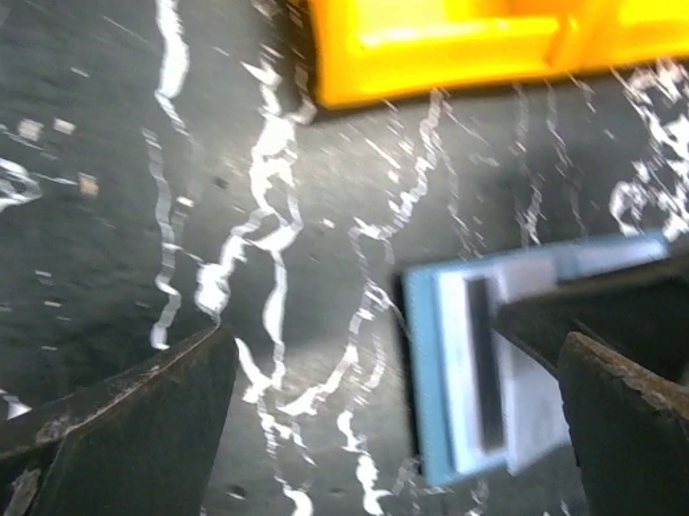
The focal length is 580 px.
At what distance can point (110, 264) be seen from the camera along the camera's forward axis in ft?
0.795

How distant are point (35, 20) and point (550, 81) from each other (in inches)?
9.07

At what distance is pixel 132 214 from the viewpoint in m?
0.244

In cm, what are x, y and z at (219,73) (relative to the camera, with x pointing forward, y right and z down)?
(25.0, -5.2, -7.8)

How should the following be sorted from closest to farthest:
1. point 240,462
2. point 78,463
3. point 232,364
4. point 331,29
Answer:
point 78,463, point 232,364, point 331,29, point 240,462

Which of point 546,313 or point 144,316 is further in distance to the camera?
point 144,316

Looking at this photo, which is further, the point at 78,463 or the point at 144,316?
the point at 144,316

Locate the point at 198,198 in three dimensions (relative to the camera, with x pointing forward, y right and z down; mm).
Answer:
(249, -61, -25)

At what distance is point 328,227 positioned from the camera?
0.860 ft

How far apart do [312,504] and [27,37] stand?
22.7 cm

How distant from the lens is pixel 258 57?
0.832ft

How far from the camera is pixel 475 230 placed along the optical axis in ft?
0.913

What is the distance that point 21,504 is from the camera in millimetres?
68

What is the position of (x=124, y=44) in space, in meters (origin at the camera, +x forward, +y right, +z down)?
(0.242, -0.088, -0.086)

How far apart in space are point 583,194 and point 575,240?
0.082ft

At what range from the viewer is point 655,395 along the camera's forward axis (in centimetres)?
9.0

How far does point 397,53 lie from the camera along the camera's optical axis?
8.72 inches

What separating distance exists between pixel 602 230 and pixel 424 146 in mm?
109

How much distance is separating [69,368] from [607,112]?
28.3 cm

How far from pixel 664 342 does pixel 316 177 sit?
0.515 ft

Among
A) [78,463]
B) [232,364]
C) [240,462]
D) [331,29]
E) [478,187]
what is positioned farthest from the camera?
[478,187]

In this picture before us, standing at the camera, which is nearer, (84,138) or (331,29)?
(331,29)

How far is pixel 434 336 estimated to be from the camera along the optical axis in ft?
0.852
